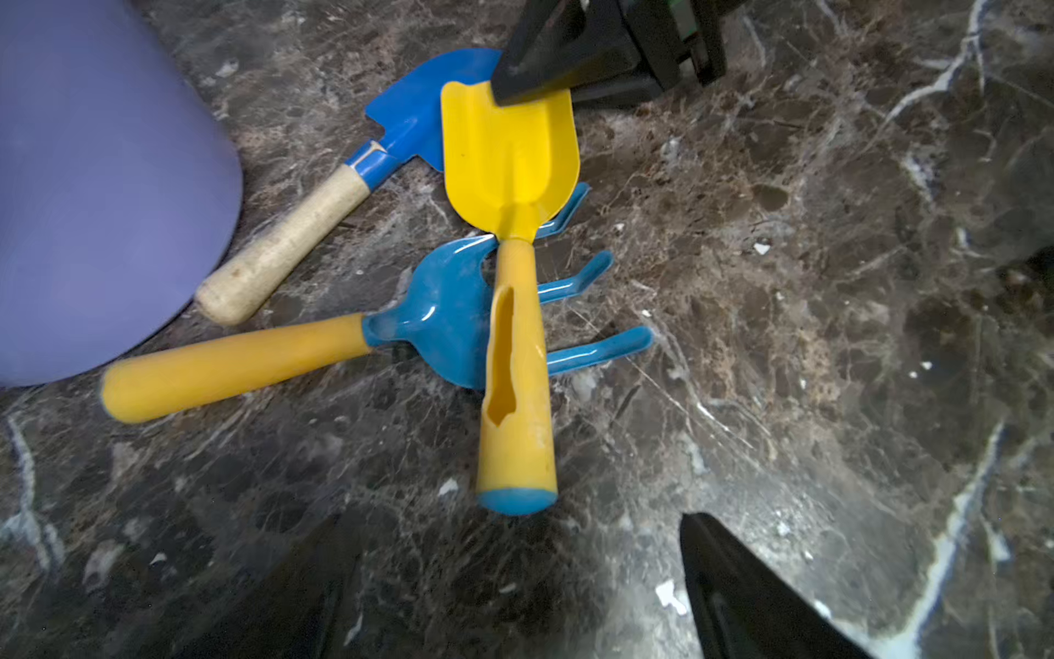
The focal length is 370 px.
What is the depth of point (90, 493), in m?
0.154
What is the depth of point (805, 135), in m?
0.204
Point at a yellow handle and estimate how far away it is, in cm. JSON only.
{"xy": [162, 383], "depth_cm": 14.4}
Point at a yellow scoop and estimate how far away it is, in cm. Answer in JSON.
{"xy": [510, 149], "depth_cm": 19.3}
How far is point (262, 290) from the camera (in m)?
0.170
